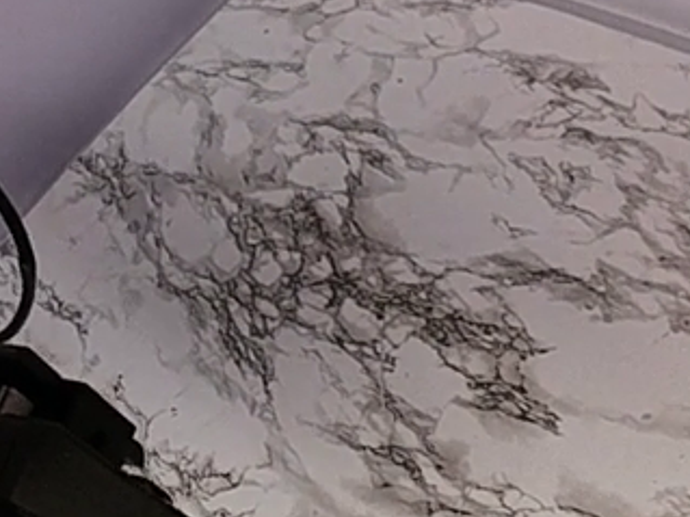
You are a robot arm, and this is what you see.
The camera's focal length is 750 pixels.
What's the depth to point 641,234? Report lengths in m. 0.49
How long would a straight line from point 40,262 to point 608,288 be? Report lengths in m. 0.51
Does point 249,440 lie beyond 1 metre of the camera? No.
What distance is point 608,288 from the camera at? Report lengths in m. 0.48
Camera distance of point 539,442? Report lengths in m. 0.45
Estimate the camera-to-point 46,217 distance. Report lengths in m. 0.71
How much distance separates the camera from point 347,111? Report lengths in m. 0.64
